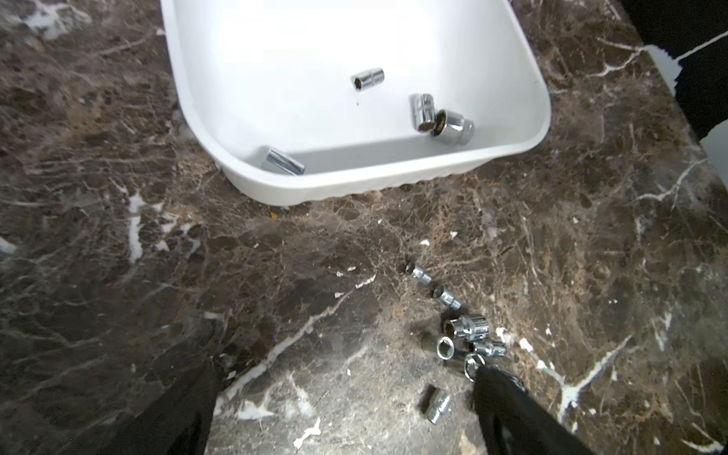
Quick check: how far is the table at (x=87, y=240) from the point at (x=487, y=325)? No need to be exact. About 258 millimeters.
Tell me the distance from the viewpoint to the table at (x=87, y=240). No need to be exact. About 146 millimeters.
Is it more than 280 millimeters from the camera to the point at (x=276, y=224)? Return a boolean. False
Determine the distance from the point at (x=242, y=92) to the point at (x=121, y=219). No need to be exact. About 109 millimeters.
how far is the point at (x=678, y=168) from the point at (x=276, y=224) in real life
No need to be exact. About 509 millimeters.
